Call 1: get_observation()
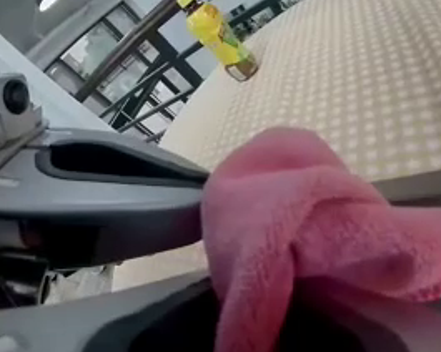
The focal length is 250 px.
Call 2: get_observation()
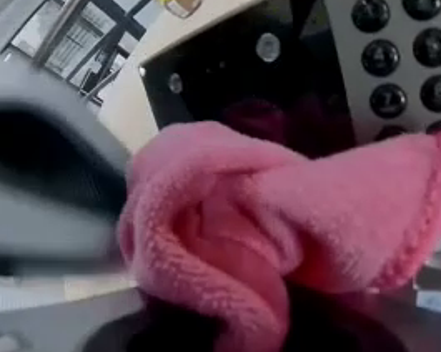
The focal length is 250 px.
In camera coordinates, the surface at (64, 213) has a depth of 100mm.
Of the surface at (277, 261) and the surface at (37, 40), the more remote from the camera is the surface at (37, 40).
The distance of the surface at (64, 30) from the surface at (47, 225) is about 1406mm.
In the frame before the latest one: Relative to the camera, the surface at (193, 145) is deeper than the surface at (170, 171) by 398mm.
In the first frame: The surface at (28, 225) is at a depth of 92mm.
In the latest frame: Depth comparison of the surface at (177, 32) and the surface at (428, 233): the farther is the surface at (177, 32).
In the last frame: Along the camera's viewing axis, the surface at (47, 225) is 92mm out.
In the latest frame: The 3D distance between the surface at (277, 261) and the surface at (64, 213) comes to 88mm.
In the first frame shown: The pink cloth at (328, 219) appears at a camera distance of 80mm.
